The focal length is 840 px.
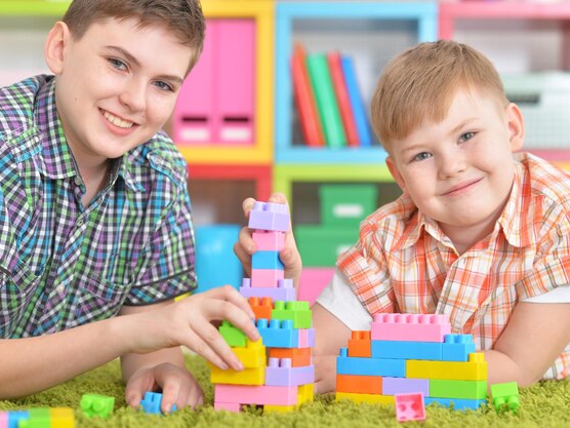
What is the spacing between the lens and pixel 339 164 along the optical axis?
8.17ft

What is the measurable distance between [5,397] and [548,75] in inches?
76.5

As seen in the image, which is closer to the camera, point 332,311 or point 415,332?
point 415,332

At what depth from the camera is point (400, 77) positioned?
130 centimetres

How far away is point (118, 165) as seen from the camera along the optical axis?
4.20 ft

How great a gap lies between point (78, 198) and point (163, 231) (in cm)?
16

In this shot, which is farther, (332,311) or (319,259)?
(319,259)

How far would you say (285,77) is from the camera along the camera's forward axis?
250cm

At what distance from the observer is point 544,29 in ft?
8.95

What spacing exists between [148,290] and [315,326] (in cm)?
28

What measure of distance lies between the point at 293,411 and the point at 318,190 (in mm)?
1890

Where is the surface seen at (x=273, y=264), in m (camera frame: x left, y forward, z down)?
(0.01, 0.96, 0.06)

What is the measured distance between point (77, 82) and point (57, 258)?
257mm

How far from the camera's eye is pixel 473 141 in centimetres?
124

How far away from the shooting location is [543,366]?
1188mm

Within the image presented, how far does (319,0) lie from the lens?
8.87 feet

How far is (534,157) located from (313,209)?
146 cm

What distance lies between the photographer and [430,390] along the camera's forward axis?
0.98 metres

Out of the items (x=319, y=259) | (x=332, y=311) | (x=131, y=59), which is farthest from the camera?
(x=319, y=259)

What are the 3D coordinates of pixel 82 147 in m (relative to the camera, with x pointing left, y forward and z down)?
(0.30, 1.25, -0.10)

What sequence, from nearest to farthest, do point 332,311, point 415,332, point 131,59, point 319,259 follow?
1. point 415,332
2. point 131,59
3. point 332,311
4. point 319,259

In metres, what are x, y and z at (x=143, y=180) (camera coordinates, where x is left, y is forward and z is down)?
(0.22, 1.32, -0.05)

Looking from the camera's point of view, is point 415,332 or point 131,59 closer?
point 415,332
